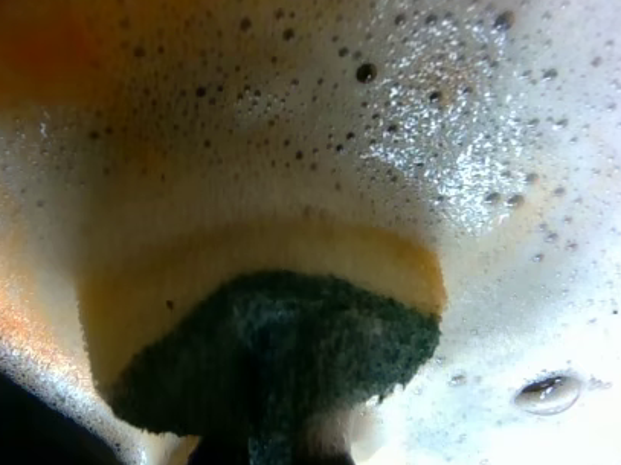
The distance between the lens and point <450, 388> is 112 millimetres.
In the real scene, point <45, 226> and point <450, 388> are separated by 89 millimetres, point to point.
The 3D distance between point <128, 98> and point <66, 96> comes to 8 millimetres.
